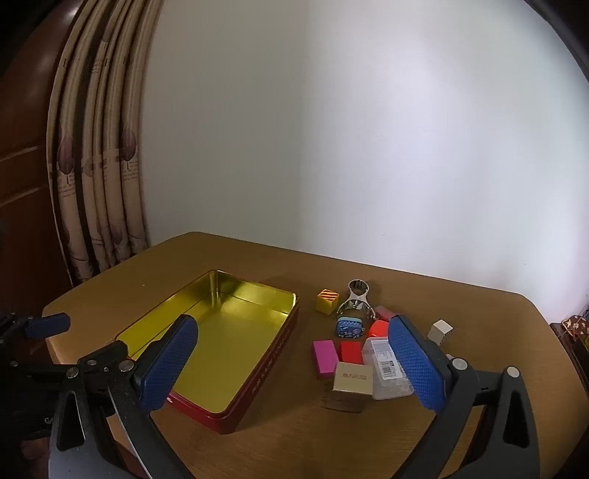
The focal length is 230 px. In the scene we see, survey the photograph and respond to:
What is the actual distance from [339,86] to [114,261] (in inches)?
40.46

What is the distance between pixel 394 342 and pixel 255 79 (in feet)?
2.265

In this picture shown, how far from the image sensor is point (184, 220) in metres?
0.746

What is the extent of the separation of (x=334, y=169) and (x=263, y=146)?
205 mm

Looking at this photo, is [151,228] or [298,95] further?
[151,228]

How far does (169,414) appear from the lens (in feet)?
0.548

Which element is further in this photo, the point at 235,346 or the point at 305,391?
the point at 235,346

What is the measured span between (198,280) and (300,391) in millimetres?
242

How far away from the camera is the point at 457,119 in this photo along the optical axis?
1.231ft

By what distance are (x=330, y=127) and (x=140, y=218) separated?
2.810 feet

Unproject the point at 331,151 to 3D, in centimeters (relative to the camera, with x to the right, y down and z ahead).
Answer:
(9.0, -24.5, 51.8)

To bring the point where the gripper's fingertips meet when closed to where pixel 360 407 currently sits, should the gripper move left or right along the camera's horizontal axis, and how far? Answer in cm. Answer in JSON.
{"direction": "right", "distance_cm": 6.9}

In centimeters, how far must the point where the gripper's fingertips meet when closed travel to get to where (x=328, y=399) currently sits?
14.5

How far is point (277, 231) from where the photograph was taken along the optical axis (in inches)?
25.10

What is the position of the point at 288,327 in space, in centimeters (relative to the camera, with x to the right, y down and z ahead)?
(-0.9, 10.6, 29.6)

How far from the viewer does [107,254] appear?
69.2cm

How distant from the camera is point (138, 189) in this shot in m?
0.782

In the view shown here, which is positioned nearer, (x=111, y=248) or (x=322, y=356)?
(x=322, y=356)

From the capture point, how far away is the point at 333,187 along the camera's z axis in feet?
1.796

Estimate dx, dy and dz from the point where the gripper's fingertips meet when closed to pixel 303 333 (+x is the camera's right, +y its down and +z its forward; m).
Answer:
(0.011, 0.092, 0.201)

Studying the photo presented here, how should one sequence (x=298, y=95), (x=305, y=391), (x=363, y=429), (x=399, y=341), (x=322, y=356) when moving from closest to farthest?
(x=399, y=341) < (x=363, y=429) < (x=305, y=391) < (x=322, y=356) < (x=298, y=95)

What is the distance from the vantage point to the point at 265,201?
0.620 meters

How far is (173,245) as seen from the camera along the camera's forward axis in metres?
0.608

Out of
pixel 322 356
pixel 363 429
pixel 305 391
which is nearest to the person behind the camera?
pixel 363 429

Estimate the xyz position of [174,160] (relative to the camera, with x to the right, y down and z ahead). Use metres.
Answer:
(-0.434, -0.320, 0.682)

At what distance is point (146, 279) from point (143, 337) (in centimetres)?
21.3

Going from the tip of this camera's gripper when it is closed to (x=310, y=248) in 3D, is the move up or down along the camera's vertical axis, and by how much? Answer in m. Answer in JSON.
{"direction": "up", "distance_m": 0.041}
